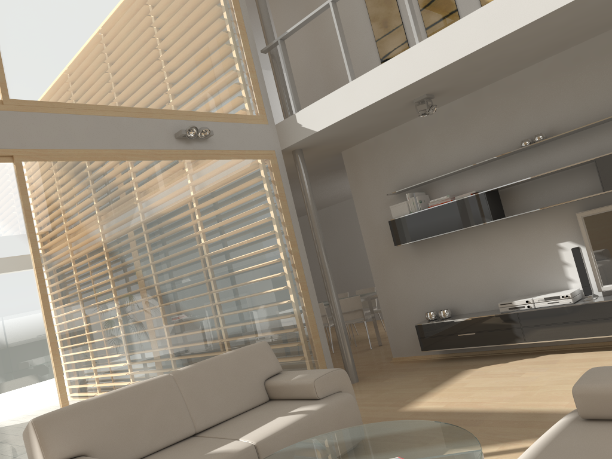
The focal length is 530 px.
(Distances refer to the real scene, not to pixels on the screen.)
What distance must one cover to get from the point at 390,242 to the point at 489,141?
65.7 inches

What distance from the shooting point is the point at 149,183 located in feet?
15.4

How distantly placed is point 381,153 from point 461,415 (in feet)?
11.0

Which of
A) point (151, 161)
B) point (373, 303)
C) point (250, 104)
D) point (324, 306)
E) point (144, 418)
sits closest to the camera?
point (144, 418)

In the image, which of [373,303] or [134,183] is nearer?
[134,183]

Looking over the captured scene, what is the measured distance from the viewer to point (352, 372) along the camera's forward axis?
230 inches

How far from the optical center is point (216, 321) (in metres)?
4.85

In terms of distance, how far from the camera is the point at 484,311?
5629 millimetres

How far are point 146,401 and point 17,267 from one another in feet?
4.70

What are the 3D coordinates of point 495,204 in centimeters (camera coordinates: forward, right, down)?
(527, 188, -25)

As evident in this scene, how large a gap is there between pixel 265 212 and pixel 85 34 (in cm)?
233

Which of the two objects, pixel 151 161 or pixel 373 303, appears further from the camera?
pixel 373 303

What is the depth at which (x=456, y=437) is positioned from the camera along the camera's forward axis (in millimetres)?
2455

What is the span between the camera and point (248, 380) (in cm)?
386

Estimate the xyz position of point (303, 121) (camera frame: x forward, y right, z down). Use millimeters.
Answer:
(5665, -22, -1153)

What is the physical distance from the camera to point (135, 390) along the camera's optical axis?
132 inches

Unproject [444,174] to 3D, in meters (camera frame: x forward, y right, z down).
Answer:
(5.57, 1.46, -0.57)

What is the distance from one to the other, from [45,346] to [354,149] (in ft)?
13.7

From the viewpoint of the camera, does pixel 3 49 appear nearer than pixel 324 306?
Yes

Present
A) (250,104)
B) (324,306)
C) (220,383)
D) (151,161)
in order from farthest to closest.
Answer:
(324,306), (250,104), (151,161), (220,383)

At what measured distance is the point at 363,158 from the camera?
6532mm

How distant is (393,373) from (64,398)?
339 cm

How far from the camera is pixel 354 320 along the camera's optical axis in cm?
820
